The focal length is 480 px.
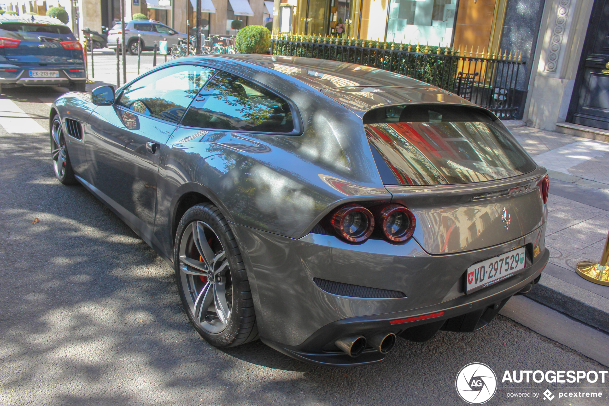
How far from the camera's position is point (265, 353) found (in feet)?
8.84

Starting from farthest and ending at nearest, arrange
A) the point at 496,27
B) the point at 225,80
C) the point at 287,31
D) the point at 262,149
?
the point at 287,31 → the point at 496,27 → the point at 225,80 → the point at 262,149

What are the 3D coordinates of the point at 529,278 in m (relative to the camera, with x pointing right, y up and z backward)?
(1.21, -0.41, -2.61)

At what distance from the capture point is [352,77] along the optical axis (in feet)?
9.66

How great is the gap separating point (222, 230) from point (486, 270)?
131 cm

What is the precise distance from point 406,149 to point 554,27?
8490 millimetres

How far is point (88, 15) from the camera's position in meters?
35.1

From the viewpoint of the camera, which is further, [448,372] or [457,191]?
[448,372]

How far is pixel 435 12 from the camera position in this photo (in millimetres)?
13195

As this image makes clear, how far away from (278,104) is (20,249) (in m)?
2.46

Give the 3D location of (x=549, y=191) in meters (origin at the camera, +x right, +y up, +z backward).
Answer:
(2.95, 0.14, -5.83)

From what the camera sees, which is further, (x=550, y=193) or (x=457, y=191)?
(x=550, y=193)

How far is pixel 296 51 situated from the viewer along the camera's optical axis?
11.8 meters

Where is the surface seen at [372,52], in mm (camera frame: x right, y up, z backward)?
(1394, 3089, -9922)

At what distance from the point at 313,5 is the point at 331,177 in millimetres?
16859

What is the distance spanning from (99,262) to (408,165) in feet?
8.19

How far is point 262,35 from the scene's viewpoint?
15.0 m

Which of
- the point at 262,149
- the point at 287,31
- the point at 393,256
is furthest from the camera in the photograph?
the point at 287,31

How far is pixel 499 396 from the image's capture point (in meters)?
2.51

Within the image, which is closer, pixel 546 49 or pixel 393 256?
pixel 393 256

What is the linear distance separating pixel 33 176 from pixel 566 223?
5.70 meters

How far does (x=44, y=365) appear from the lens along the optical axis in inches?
97.2

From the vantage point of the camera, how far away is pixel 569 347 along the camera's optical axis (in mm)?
2973
